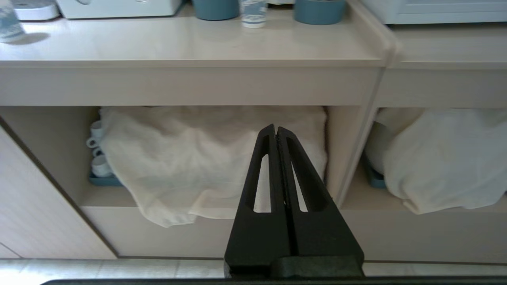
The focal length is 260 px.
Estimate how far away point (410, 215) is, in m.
0.81
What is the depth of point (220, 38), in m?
0.54
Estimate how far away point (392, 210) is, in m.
0.80
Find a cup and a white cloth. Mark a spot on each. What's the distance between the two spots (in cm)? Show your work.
Cup: at (101, 168), depth ≈ 83.6 cm
White cloth: at (178, 149), depth ≈ 76.9 cm
Difference in the image plane ≈ 28.3 cm
Depth difference = 83.6 - 76.9 = 6.7 cm
Total distance = sqrt(difference in the image plane^2 + depth difference^2) = sqrt(28.3^2 + 6.7^2) = 29.1 cm
